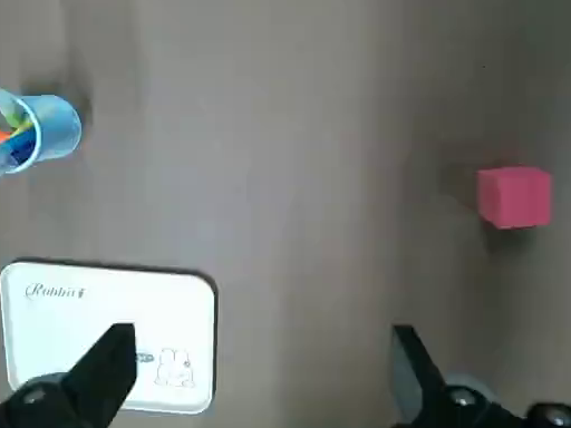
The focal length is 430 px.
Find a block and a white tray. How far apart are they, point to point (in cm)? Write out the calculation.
Block: at (513, 193), depth: about 50.0 cm
White tray: at (57, 307), depth: about 61.4 cm
Difference across the image: about 61.4 cm
Depth difference = 61.4 - 50.0 = 11.4 cm
Straight-line distance = sqrt(difference across the image^2 + depth difference^2) = sqrt(61.4^2 + 11.4^2) = 62.4 cm
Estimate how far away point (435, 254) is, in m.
0.58
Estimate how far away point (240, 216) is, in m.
0.58
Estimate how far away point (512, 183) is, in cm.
49.9
